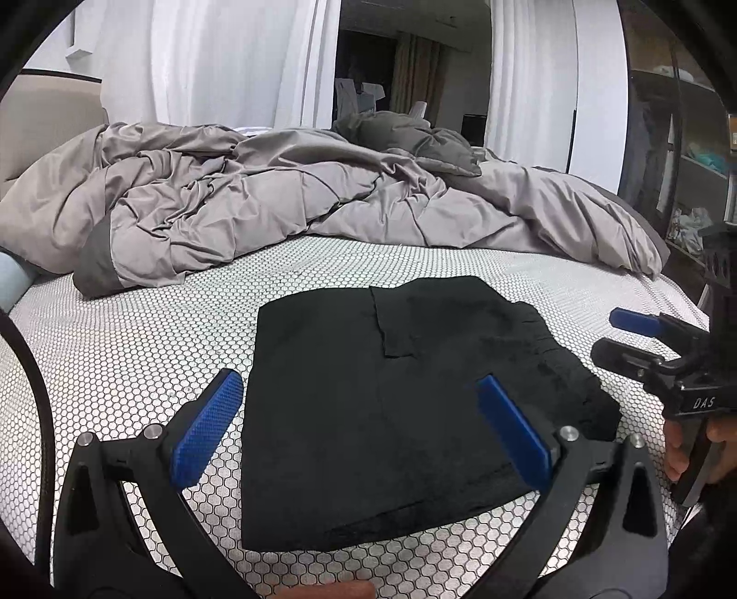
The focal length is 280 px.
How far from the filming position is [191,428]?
0.07 m

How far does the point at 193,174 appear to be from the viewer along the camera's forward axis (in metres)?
0.64

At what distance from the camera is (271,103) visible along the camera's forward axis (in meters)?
1.38

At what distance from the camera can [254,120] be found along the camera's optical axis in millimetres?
1416

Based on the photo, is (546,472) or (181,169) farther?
(181,169)

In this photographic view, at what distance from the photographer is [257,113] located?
139.4 cm

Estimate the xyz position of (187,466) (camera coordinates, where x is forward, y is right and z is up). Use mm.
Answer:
(63, -52, -49)

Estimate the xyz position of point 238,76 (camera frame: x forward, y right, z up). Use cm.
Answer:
(121.9, -75.2, 138.9)

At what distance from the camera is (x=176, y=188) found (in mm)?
606

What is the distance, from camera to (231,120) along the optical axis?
1371 millimetres

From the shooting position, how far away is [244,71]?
1213 mm

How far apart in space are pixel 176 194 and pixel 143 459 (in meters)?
0.76

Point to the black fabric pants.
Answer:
[392, 405]

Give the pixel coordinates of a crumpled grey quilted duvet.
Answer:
(277, 203)

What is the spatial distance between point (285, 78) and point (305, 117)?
12.30 inches

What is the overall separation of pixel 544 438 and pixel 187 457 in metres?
0.11

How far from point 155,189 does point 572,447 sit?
86.7cm
